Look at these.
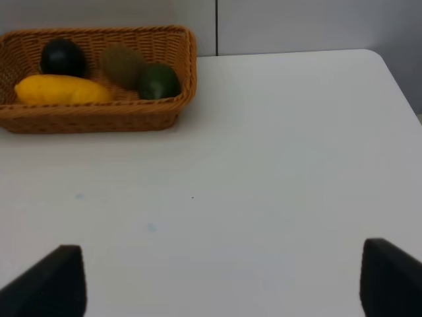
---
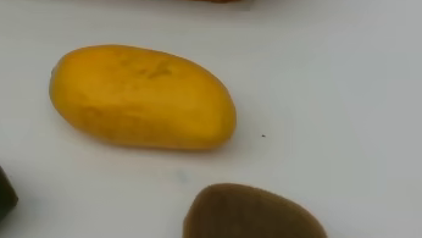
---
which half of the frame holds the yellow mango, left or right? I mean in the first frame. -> left
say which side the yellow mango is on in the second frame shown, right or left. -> left
